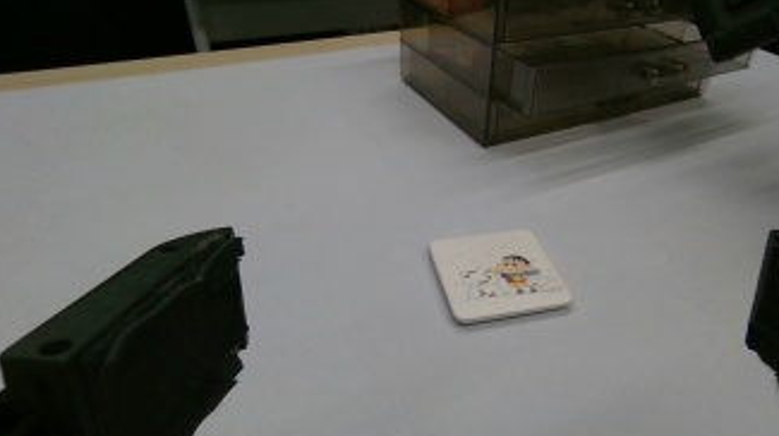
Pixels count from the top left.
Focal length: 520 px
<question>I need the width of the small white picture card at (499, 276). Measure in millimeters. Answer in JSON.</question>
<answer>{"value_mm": 56}</answer>
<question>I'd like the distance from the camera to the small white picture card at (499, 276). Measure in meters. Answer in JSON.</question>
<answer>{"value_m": 0.252}</answer>
